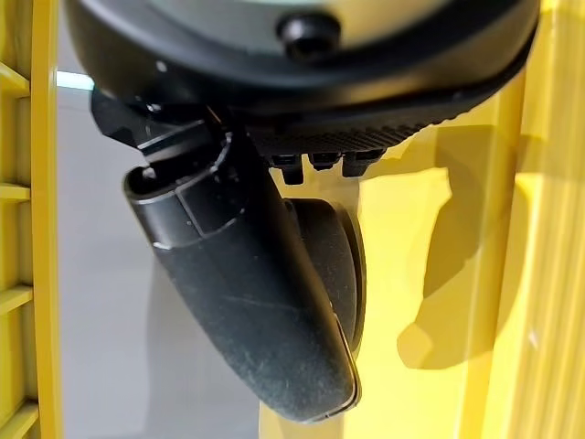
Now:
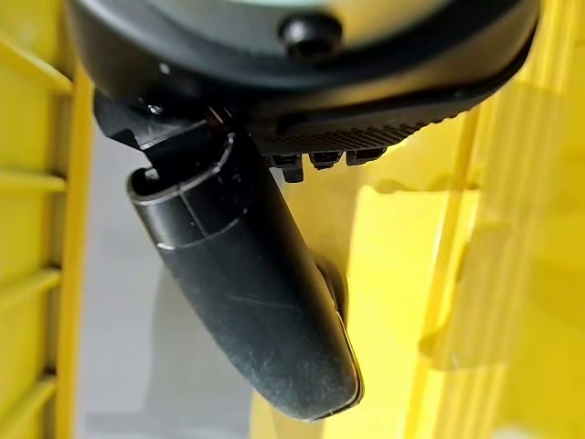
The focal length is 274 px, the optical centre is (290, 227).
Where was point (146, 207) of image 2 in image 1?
on the gripper
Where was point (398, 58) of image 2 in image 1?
on the gripper
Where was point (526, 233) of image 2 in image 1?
out of view
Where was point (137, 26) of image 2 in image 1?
on the gripper
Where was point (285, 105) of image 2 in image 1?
on the gripper
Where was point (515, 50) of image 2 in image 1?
on the gripper
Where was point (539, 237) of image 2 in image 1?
out of view
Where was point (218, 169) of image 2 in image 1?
on the gripper
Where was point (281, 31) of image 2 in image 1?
on the gripper
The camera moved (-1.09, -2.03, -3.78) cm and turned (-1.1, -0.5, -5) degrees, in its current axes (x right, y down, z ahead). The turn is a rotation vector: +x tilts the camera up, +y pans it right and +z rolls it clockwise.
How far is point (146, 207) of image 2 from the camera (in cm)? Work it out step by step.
Match in image 1: it moves with the camera, so can't triangulate
Estimated depth ~ 4.5 cm
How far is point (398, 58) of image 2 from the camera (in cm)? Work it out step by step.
Match in image 1: it moves with the camera, so can't triangulate
Estimated depth ~ 4.4 cm
